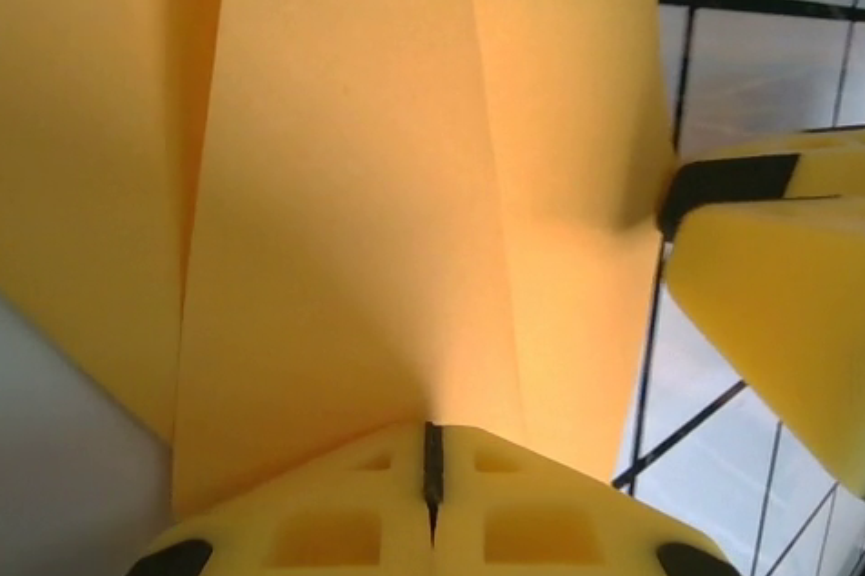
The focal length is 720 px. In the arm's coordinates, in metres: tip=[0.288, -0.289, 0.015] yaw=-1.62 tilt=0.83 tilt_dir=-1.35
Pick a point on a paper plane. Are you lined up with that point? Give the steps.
Paper plane: at (355, 124)
Spot straight below the gripper: (410, 448)
Gap right in the image ≈ -0.010 m
Gap up in the image ≈ 0.045 m
Image right, in the arm's axes = (cos(yaw), sin(yaw)) = (cos(-1.62), sin(-1.62)) = (-0.049, -0.999)
Image up, in the arm's axes = (-sin(yaw), cos(yaw)) = (0.999, -0.049)
Move = gap right · image right + gap up · image up = -0.010 · (-0.049, -0.999) + 0.045 · (0.999, -0.049) = (0.045, 0.008) m
Target = tip + move = (0.288, -0.289) + (0.045, 0.008) = (0.333, -0.281) m
Distance to move = √(0.045² + 0.008²) = 0.046 m
Lined up (within 0.02 m)? 0.046 ≥ 0.02, so no
